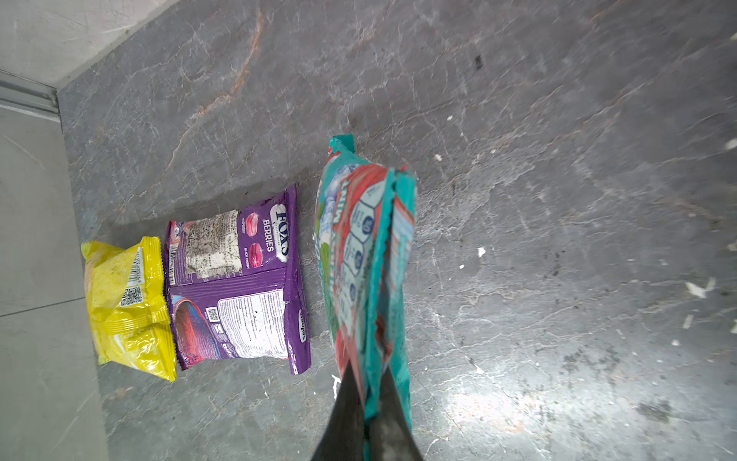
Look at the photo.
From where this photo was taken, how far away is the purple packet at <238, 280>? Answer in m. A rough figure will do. 0.21 m
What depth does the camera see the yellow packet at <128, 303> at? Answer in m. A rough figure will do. 0.23 m
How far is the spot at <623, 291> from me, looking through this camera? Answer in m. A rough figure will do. 0.15 m
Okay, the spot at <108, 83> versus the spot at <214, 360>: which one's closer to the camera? the spot at <214, 360>
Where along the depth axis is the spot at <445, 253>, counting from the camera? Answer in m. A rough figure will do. 0.19 m
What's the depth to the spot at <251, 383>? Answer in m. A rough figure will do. 0.25 m
